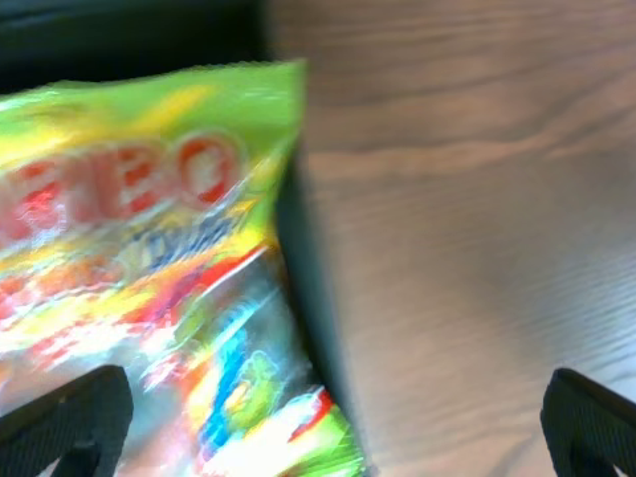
What's the z-distance of the Haribo bag @ (93,259) from the camera (inches)? 5.0
Is the Haribo bag @ (93,259) rightward of where the gripper currently is? Nope.
The Haribo bag @ (93,259) - up or down from the gripper axis in the wrist image? up
